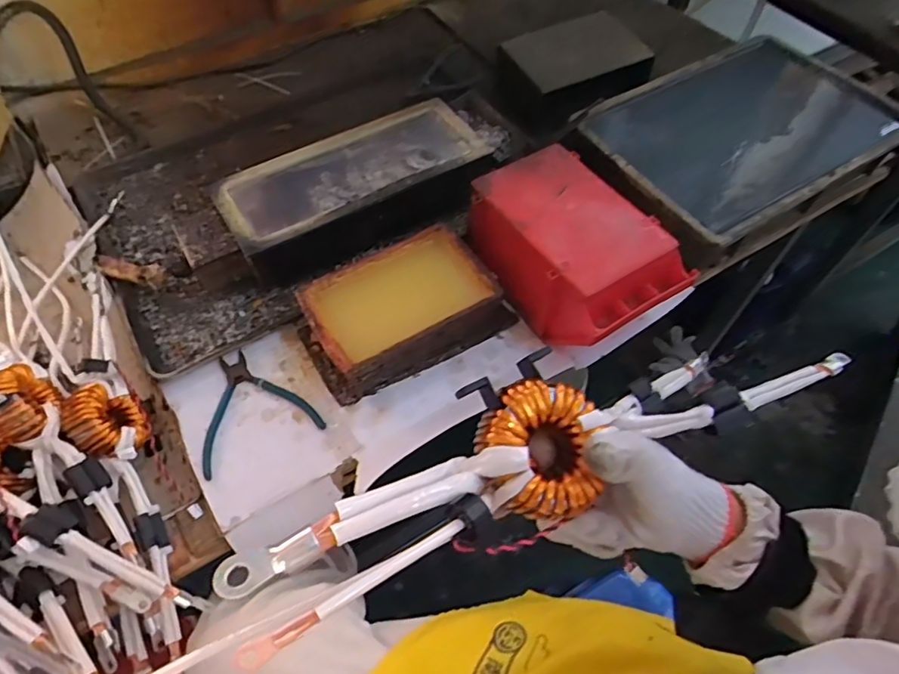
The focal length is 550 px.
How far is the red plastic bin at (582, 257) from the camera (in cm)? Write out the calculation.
Opposite edges: (512, 162), (629, 321)
Real size across the line of sight: about 23.1 cm
Size in the image = sqrt((629 - 512)^2 + (321 - 162)^2) = 197 px
Depth = focal length * real size / size in the image = 550 * 23.1 / 197 = 64.5 cm
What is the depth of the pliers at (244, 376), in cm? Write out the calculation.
Opposite edges: (202, 473), (323, 419)
Real size across the line of sight: about 14.7 cm
Size in the image = sqrt((323 - 202)^2 + (473 - 419)^2) = 133 px
Depth = focal length * real size / size in the image = 550 * 14.7 / 133 = 60.8 cm
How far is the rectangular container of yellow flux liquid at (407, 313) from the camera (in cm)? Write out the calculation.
Opposite edges: (310, 355), (491, 273)
Real size across the line of sight: about 23.2 cm
Size in the image = sqrt((491 - 310)^2 + (355 - 273)^2) = 199 px
Depth = focal length * real size / size in the image = 550 * 23.2 / 199 = 64.1 cm
